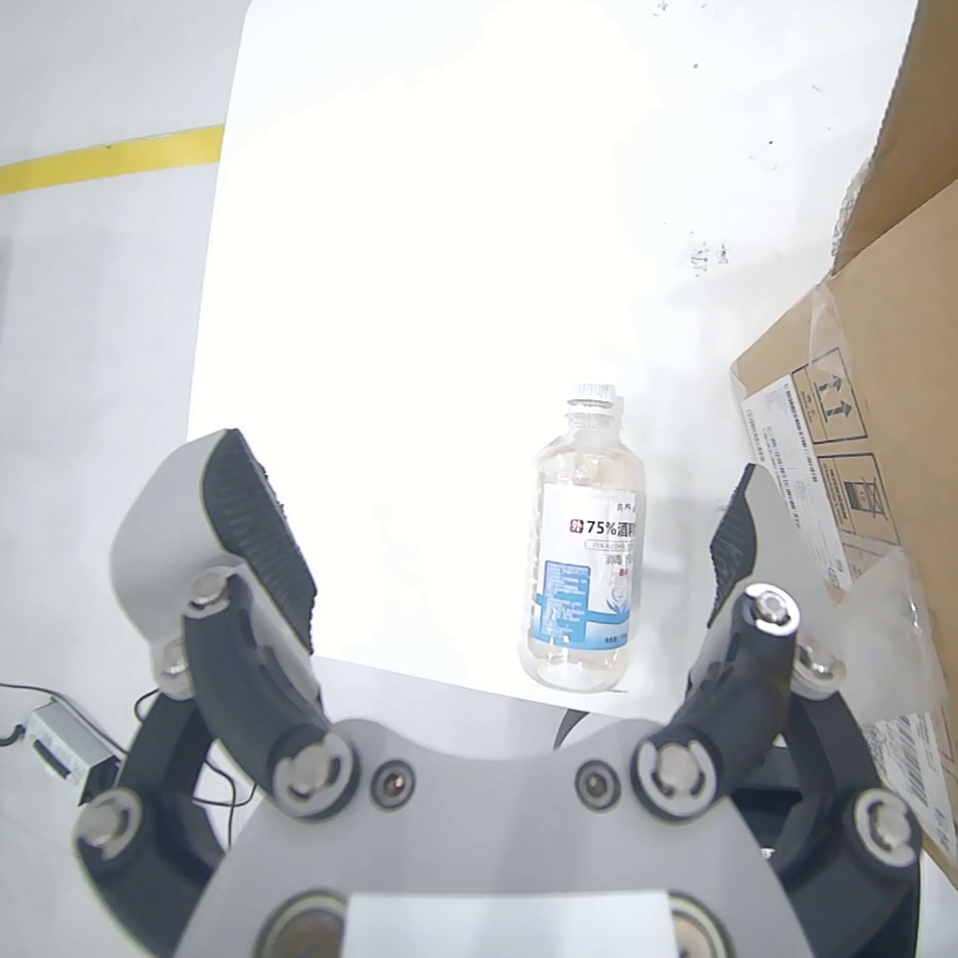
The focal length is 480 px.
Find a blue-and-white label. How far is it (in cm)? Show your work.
Location: (588, 527)
Opposite edges: (578, 648), (591, 488)
Size in pixels = √((591 − 578)² + (648 − 488)²) = 161 px
Actual size ≈ 8.8 cm
Depth = focal length × actual size ÷ size in pixels = 480 × 8.8 ÷ 161 = 26.2 cm
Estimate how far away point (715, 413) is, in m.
0.317
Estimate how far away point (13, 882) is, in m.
1.189
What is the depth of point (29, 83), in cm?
130.7
